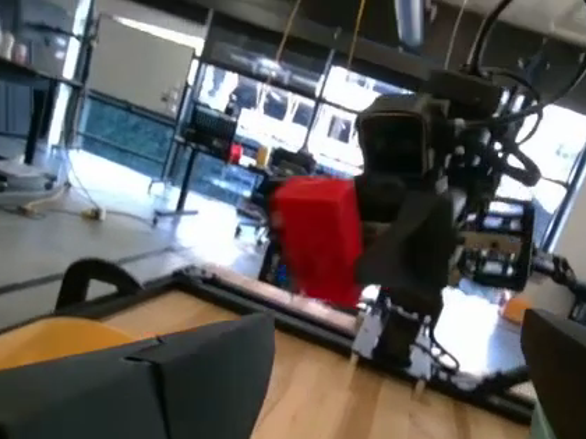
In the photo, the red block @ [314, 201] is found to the left of the gripper.
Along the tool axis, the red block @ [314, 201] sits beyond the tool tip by 10 centimeters.
